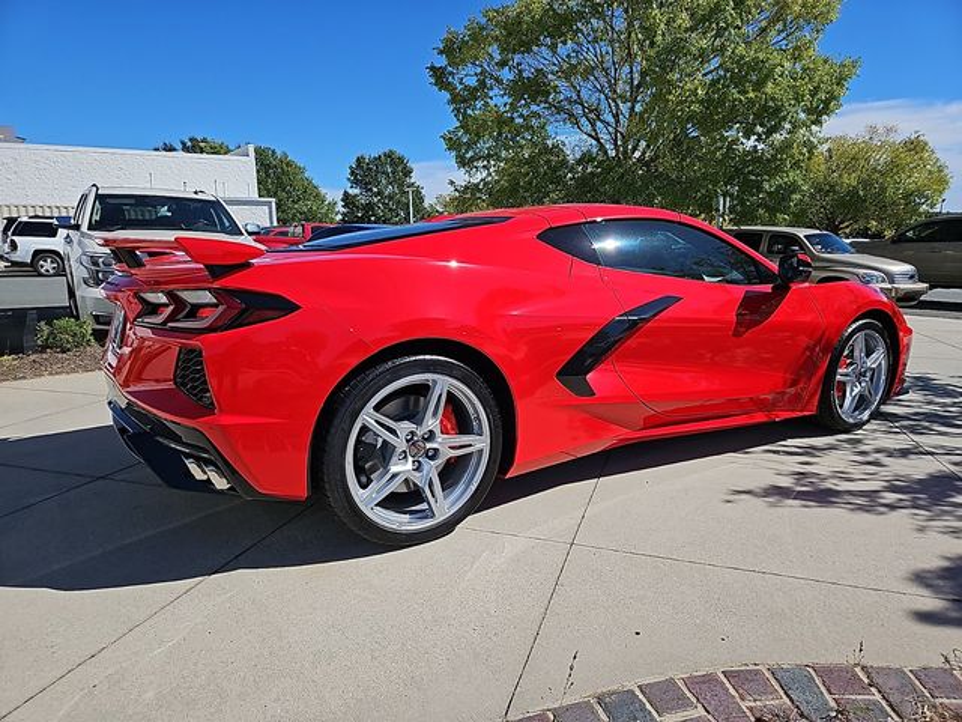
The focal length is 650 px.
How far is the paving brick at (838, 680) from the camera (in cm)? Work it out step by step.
Edges: (812, 666), (871, 692)
True span ≈ 19.4 cm
Span in the image = √((871 − 812)² + (692 − 666)²) = 64 px
Distance = focal length × true span ÷ span in the image = 650 × 19.4 ÷ 64 = 197.0 cm
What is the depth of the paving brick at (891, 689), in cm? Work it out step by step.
Edges: (870, 666), (911, 718)
True span ≈ 19.6 cm
Span in the image = √((911 − 870)² + (718 − 666)²) = 66 px
Distance = focal length × true span ÷ span in the image = 650 × 19.6 ÷ 66 = 193.0 cm
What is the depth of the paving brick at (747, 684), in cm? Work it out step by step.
Edges: (721, 672), (781, 698)
True span ≈ 19.5 cm
Span in the image = √((781 − 721)² + (698 − 672)²) = 65 px
Distance = focal length × true span ÷ span in the image = 650 × 19.5 ÷ 65 = 195.0 cm
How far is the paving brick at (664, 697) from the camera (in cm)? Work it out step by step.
Edges: (639, 686), (696, 706)
True span ≈ 17.7 cm
Span in the image = √((696 − 639)² + (706 − 686)²) = 60 px
Distance = focal length × true span ÷ span in the image = 650 × 17.7 ÷ 60 = 191.8 cm
